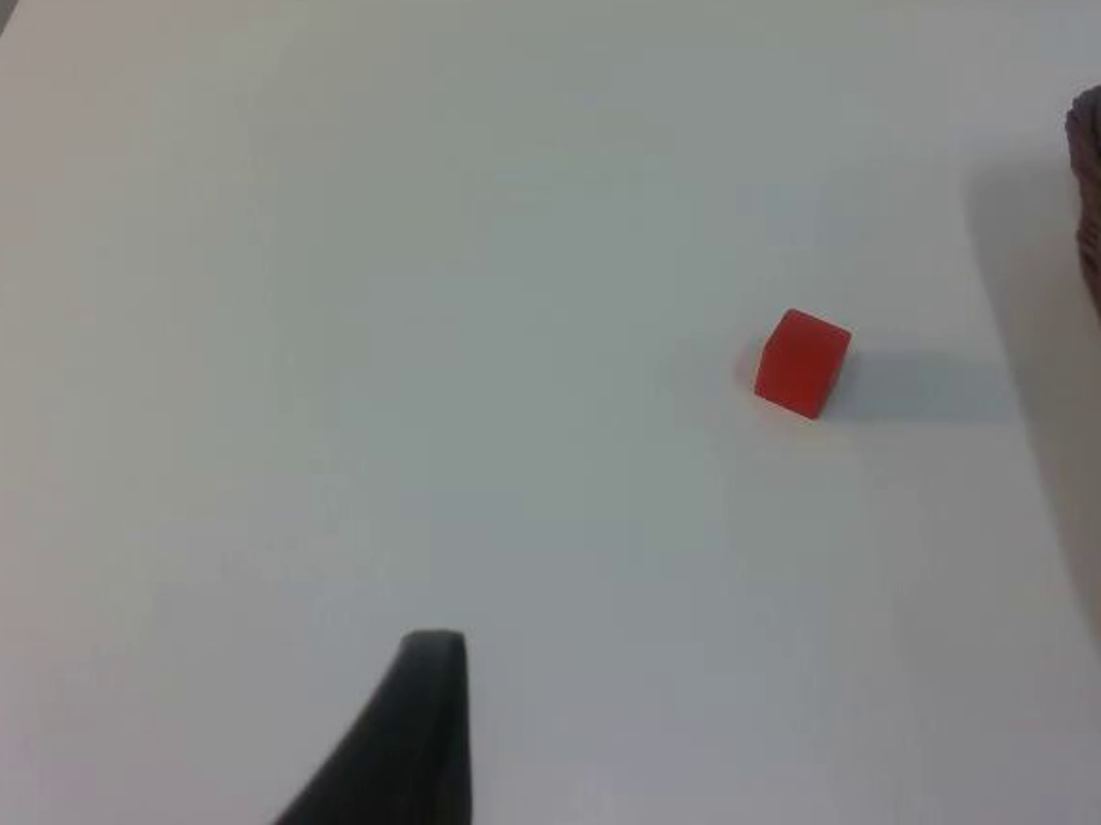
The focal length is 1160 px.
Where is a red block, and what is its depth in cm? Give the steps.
Position in the image: (804, 364)
Opposite edges: (783, 406), (819, 318)
Size in the image = √((819 − 783)² + (406 − 318)²) = 95 px
Real size ≈ 4.0 cm
Distance from the camera = focal length × real size / size in the image = 1160 × 4.0 / 95 = 48.8 cm
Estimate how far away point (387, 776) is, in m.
0.117
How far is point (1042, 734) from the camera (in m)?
0.409
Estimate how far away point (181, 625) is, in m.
0.440
